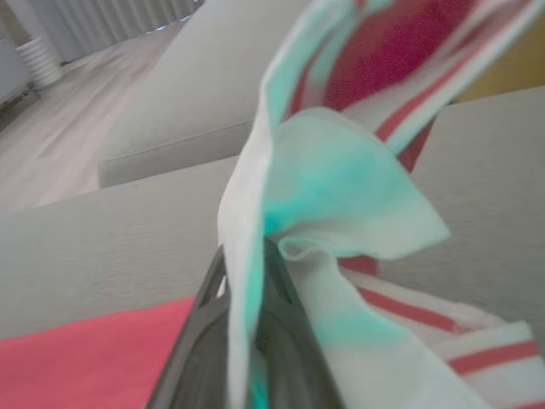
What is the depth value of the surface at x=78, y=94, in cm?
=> The camera is 245.2 cm from the surface at x=78, y=94.
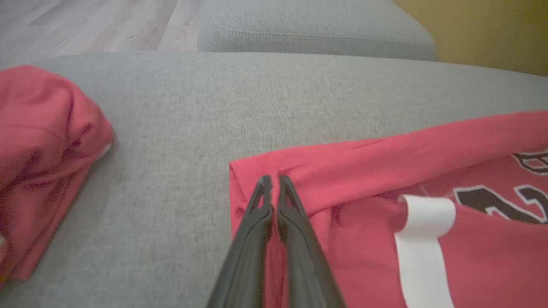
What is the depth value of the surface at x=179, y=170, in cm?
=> The camera is 13.3 cm from the surface at x=179, y=170.
